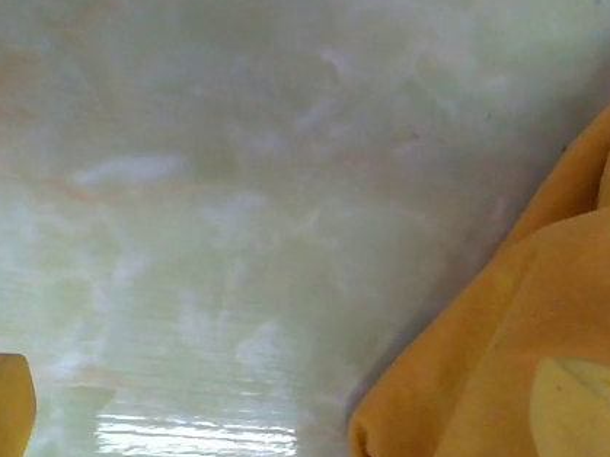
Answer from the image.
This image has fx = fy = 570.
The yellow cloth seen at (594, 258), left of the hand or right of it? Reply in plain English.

Pretty sure it's right.

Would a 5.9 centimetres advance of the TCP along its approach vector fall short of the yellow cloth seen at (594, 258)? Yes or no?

no

